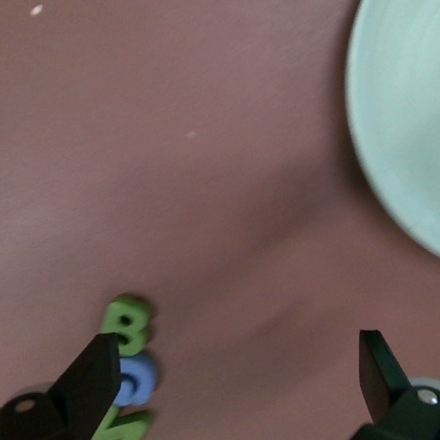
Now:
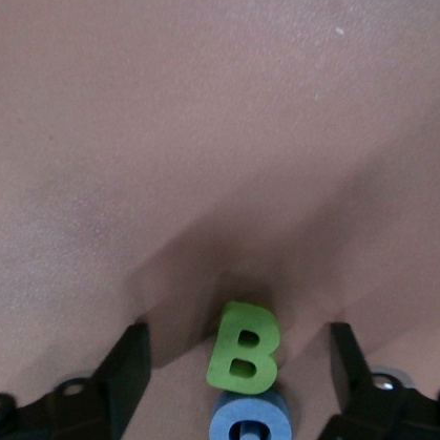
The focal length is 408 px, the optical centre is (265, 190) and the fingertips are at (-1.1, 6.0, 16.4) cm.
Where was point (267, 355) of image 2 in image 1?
[136, 332]
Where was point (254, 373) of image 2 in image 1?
[128, 342]
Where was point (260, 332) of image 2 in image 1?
[132, 317]
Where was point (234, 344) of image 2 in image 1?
[115, 324]
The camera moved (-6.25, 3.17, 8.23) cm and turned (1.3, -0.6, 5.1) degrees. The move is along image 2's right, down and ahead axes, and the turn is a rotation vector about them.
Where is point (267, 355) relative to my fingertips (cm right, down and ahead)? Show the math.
In image 1: (136, 332)
Lens distortion: small
With the camera's turn undone = (136, 332) rotated by (-1.3, 0.6, -5.1) degrees = (153, 353)
Shift in x = 153 − 267 = -114 px
Pixels from centre = 153 − 265 = -112 px
Depth = (focal length × move right − pixels from centre × move ahead) / shift = (408 × (-6.25) − (-112) × 8.23) / (-114) = (-2550 − (-921.76)) / (-114) = -1628.24 / (-114) = 14.3 cm
Right of the camera = (x − centre x) × depth / focal length = (267 − 265) × 14.3 / 408 = 0.1 cm
Down from the camera = (y − centre y) × depth / focal length = (355 − 190) × 14.3 / 408 = 5.8 cm
Offset = (right, down, depth) − fingertips = (0.1, 5.8, 14.3) − (-1.1, 6.0, 16.4) = (1.2, -0.2, -2.1) cm
If I closed now, would that point be between the fingertips? yes
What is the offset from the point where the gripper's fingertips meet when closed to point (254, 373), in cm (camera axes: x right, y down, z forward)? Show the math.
In image 1: (128, 342)
Lens distortion: small
With the camera's turn undone = (128, 342) rotated by (-1.3, 0.6, -5.1) degrees = (146, 364)
Shift in x = 146 − 254 = -108 px
Pixels from centre = 146 − 265 = -119 px
Depth = (focal length × move right − pixels from centre × move ahead) / shift = (408 × (-6.25) − (-119) × 8.23) / (-108) = (-2550 − (-979.37)) / (-108) = -1570.63 / (-108) = 14.5 cm
Right of the camera = (x − centre x) × depth / focal length = (254 − 265) × 14.5 / 408 = -0.4 cm
Down from the camera = (y − centre y) × depth / focal length = (373 − 190) × 14.5 / 408 = 6.5 cm
Offset = (right, down, depth) − fingertips = (-0.4, 6.5, 14.5) − (-1.1, 6.0, 16.4) = (0.7, 0.5, -1.9) cm
If I closed now, would that point be between the fingertips? yes
